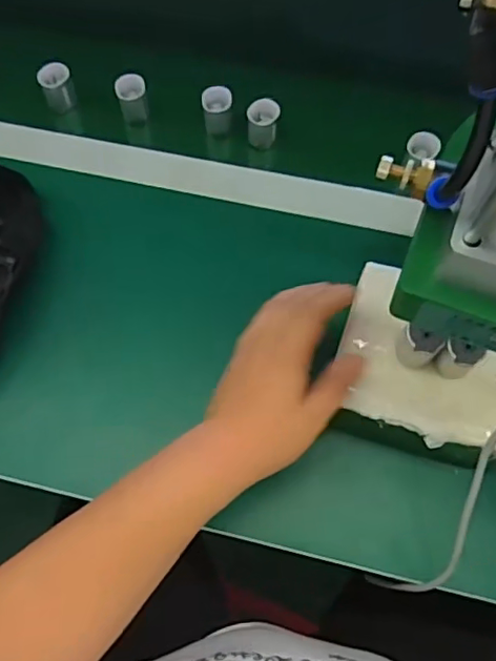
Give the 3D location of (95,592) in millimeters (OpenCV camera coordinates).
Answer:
(-99, 170, 376)

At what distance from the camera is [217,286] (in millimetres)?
596

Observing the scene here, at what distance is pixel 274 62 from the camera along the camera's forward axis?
31.34 inches

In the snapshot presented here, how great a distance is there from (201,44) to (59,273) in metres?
0.42

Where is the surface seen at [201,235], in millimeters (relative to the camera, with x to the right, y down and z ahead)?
(-45, -91, 586)

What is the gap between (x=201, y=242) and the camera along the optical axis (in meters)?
0.59

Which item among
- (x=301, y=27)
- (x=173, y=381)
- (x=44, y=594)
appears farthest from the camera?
(x=301, y=27)

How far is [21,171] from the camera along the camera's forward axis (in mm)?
544

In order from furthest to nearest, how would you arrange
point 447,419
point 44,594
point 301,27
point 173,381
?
point 301,27, point 173,381, point 447,419, point 44,594

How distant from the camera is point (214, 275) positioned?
0.59 meters

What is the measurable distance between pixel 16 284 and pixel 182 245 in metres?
0.16

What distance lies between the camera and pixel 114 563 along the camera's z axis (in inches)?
15.17

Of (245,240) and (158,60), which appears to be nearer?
(245,240)

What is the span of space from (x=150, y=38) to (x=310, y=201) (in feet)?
1.17

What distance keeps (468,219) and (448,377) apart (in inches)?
7.85

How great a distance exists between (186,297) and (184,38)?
400mm

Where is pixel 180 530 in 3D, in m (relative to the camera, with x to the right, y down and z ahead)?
(-0.047, 0.137, 0.403)

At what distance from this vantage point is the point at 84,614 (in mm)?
370

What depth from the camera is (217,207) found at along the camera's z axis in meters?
0.59

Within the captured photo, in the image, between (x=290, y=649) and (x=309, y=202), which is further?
(x=309, y=202)

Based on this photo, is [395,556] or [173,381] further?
[173,381]

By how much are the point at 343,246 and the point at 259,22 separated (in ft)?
1.19

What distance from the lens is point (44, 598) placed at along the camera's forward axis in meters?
0.36
